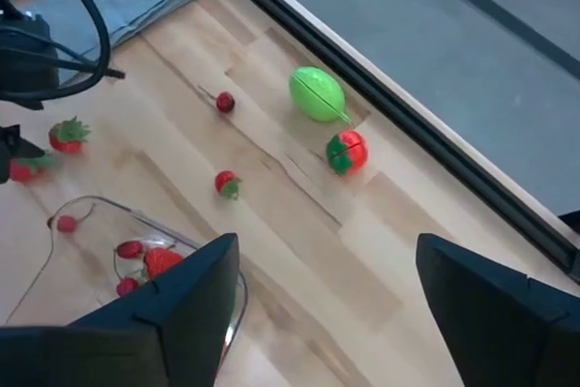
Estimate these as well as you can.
Prompt: On a mirror-reversed display of this view, which side of the green fruit seen at column 316, row 89 would the red berry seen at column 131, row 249 show up on, right or left?
Response: Right.

Prompt: If the photo is revealed on screen with an upward wipe, which of the red strawberry seen at column 69, row 132 or the red berry shows up first?
Response: The red berry.

Prompt: If the image is covered over from the top downward, is the green fruit seen at column 316, row 89 hidden before the red berry?
Response: Yes.

Prompt: If I exchange the positions of the red berry and the green fruit seen at column 316, row 89, which way does the red berry travel in this photo, right or left?
Response: Right.

